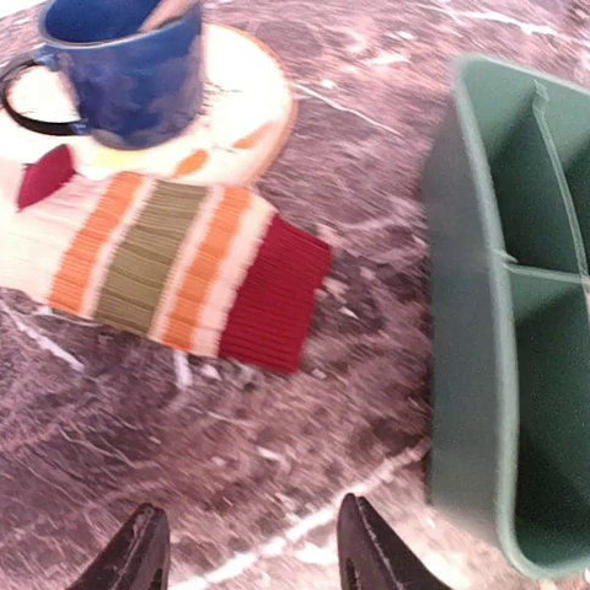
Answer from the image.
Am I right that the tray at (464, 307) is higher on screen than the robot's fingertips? Yes.
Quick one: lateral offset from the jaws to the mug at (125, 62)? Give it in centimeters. 5.6 cm to the left, more or less.
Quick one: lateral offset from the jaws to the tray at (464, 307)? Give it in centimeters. 9.0 cm to the right, more or less.
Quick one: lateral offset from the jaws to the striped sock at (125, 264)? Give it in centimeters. 5.8 cm to the left, more or less.
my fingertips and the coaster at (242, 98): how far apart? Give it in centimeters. Estimated at 23.8 cm.
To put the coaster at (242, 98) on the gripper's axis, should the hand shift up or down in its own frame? It's up.
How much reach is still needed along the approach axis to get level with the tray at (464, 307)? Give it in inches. 3.3 in ahead.
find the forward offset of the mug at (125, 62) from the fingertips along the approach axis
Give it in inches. Around 5.3 in forward.
